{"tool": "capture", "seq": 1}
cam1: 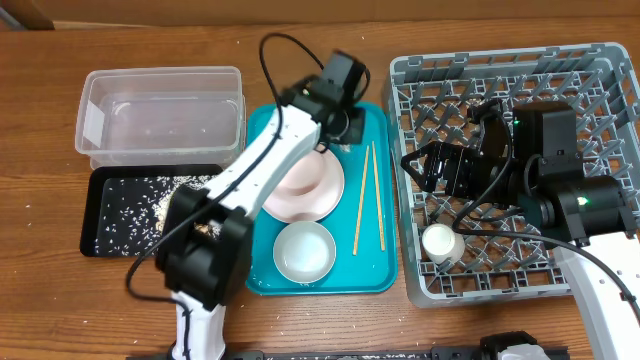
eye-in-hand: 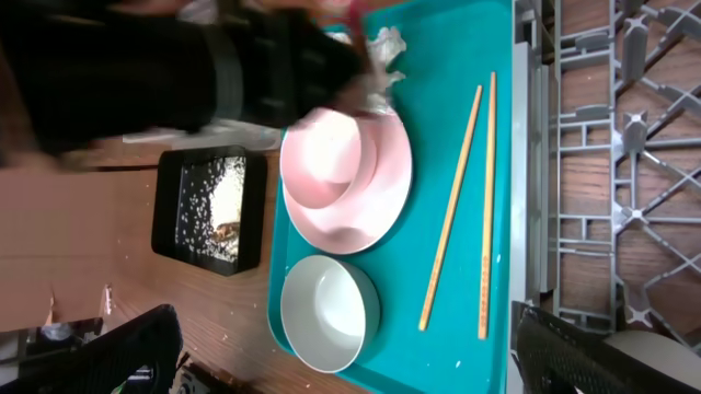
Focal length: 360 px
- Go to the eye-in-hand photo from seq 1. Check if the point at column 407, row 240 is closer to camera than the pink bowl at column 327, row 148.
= Yep
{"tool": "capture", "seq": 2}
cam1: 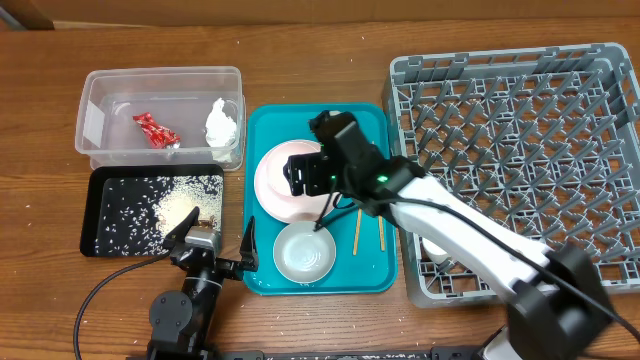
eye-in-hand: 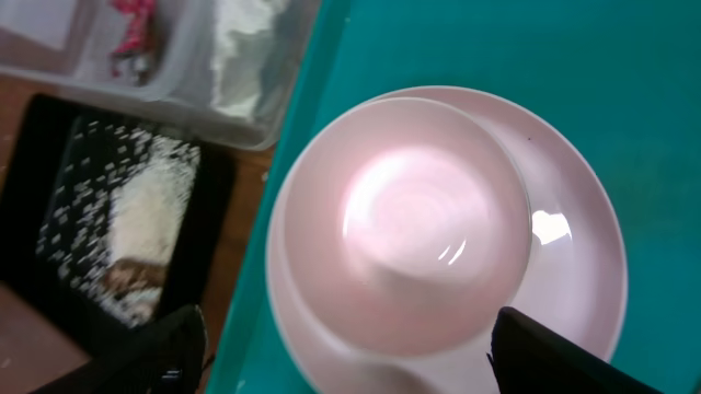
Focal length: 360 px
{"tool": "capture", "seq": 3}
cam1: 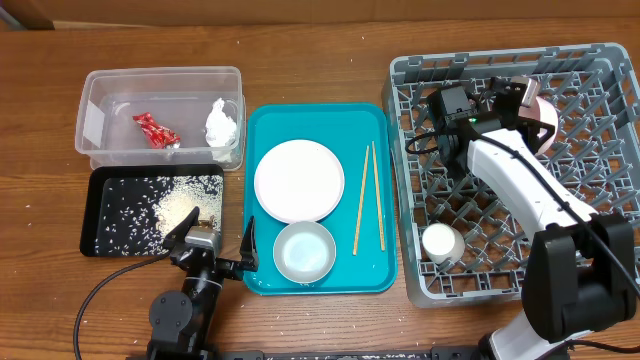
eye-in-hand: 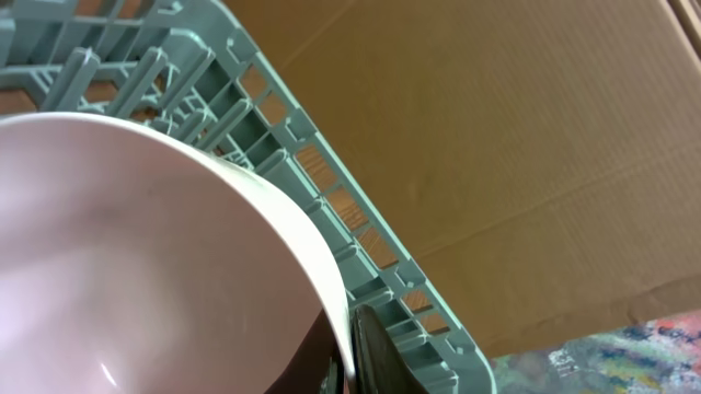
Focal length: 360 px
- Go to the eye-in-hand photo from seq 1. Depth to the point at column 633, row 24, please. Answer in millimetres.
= 191
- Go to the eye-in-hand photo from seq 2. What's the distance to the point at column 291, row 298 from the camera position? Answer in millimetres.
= 225
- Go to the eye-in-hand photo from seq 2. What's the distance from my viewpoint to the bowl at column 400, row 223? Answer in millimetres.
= 209
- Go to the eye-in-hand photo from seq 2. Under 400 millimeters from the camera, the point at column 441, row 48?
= Yep
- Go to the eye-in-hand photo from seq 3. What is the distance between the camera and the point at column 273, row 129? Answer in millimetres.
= 356
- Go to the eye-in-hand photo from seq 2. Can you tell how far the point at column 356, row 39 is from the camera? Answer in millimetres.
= 250
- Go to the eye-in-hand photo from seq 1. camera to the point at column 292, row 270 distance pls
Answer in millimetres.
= 403
